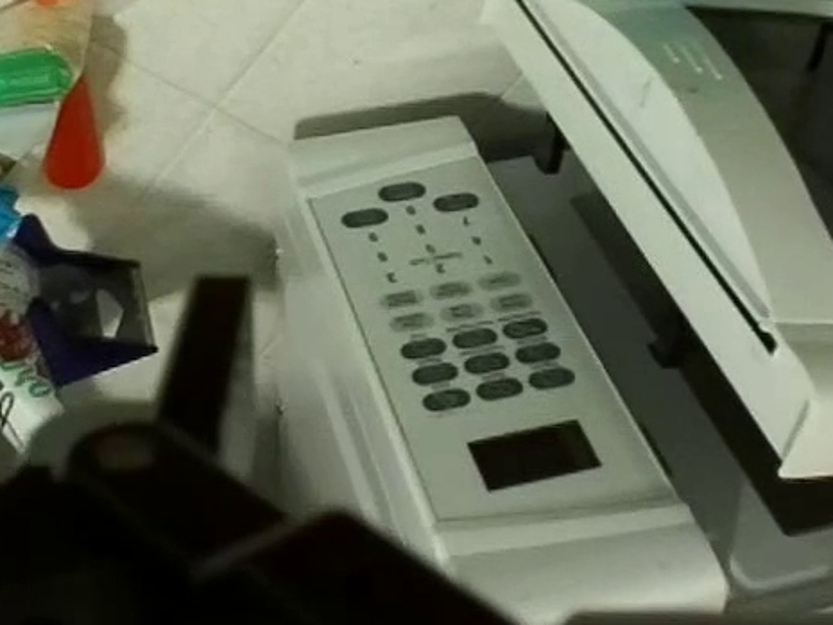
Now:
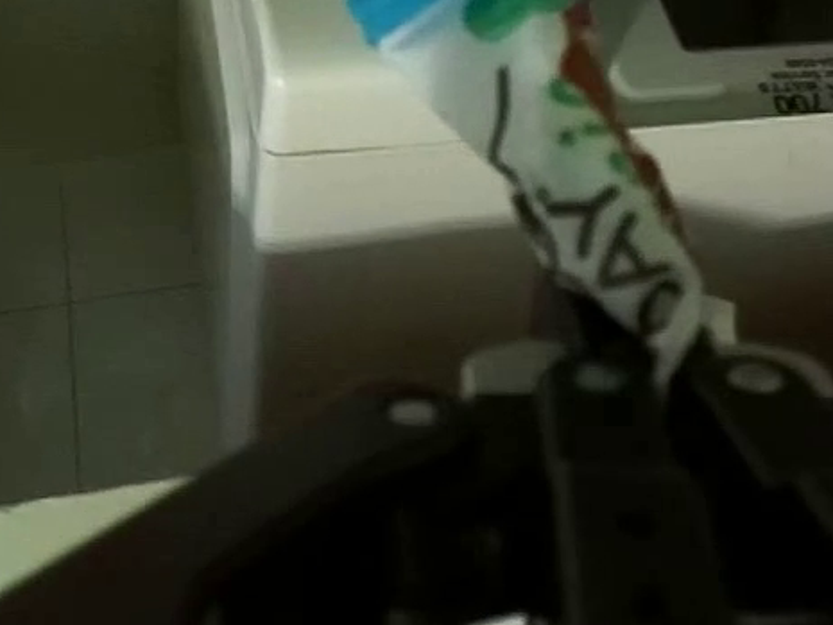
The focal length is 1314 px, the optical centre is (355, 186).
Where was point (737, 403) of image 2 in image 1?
on the gripper
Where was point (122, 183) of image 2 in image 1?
out of view
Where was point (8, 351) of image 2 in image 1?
out of view
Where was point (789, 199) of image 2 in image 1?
out of view
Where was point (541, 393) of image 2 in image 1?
on the gripper
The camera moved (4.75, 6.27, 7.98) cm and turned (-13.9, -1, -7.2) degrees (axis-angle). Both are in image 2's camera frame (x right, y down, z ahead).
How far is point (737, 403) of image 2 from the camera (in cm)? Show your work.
In image 1: it moves with the camera, so can't triangulate
Depth ≈ 12.3 cm
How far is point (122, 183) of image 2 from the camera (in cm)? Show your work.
In image 1: out of view, so can't triangulate
Depth ≈ 69.7 cm
